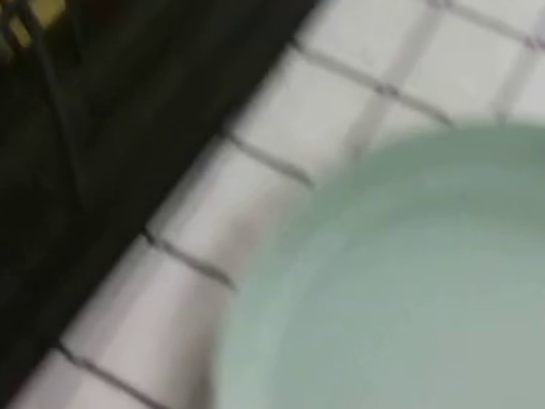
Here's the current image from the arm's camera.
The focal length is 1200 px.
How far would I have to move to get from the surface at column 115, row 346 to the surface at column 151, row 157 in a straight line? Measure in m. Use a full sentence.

The surface at column 151, row 157 lies at a distance from the surface at column 115, row 346 of about 0.069 metres.

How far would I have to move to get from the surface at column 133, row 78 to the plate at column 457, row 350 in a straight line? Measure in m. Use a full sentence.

The plate at column 457, row 350 lies at a distance from the surface at column 133, row 78 of about 0.151 metres.

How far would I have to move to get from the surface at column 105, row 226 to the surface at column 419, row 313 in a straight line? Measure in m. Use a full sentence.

The surface at column 419, row 313 lies at a distance from the surface at column 105, row 226 of about 0.108 metres.

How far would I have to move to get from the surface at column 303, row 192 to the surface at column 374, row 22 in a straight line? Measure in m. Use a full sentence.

The surface at column 374, row 22 lies at a distance from the surface at column 303, row 192 of about 0.085 metres.

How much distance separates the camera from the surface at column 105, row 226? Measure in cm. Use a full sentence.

Along the camera's viewing axis, the surface at column 105, row 226 is 40.2 centimetres out.

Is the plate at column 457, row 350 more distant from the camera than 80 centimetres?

no

